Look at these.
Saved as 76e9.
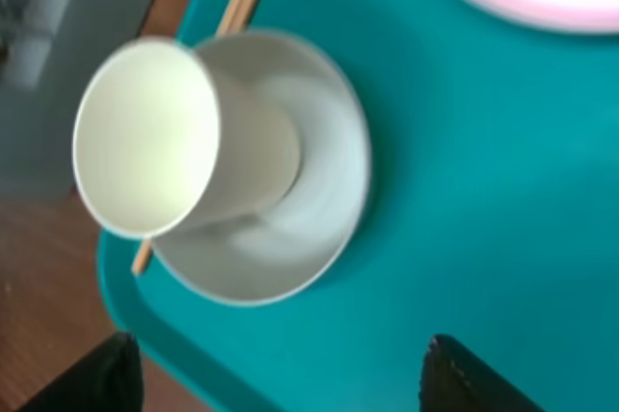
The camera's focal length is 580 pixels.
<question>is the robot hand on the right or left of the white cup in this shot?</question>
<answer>Right.</answer>
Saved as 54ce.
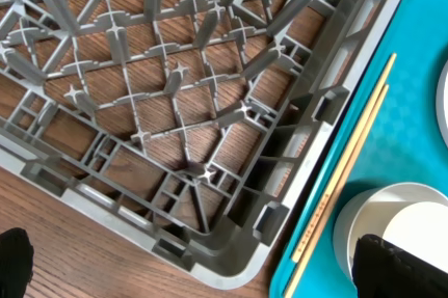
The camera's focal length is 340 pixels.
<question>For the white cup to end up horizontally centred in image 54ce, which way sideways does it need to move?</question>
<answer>Left.</answer>
